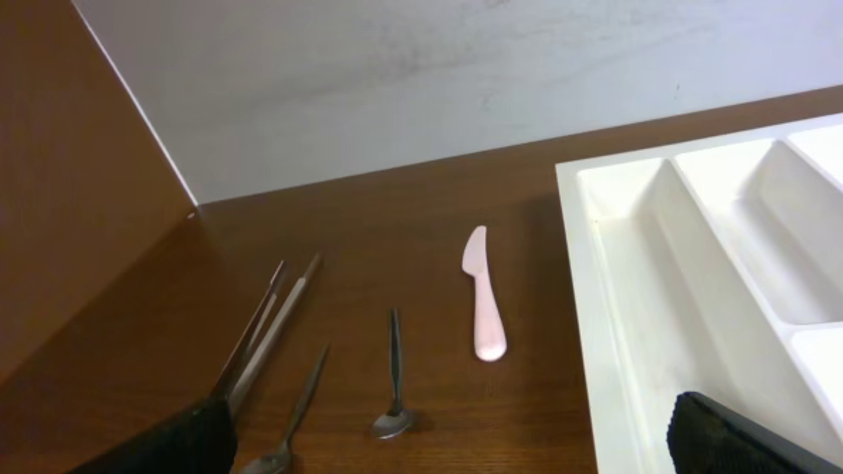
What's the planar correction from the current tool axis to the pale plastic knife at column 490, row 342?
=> 2.4 cm to the right and 12.1 cm down
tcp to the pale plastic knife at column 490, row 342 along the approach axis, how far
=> 18.9 cm
